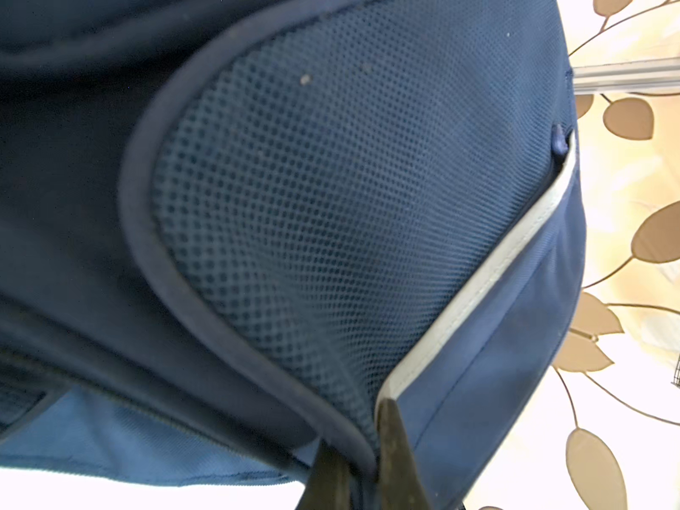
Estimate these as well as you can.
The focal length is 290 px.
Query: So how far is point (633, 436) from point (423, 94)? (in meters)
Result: 0.685 meters
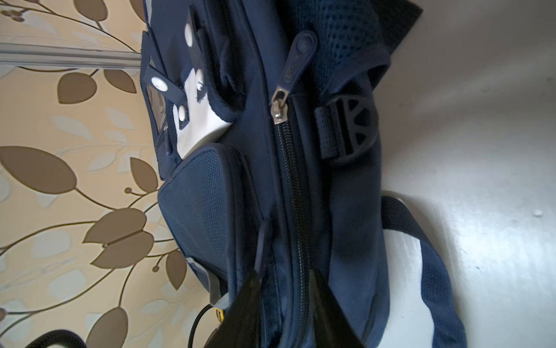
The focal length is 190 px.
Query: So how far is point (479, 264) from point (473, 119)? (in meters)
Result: 0.082 meters
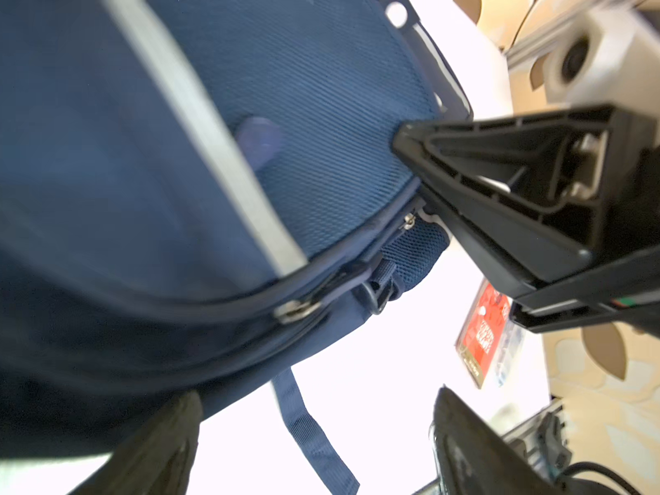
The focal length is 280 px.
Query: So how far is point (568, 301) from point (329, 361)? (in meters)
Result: 0.186 meters
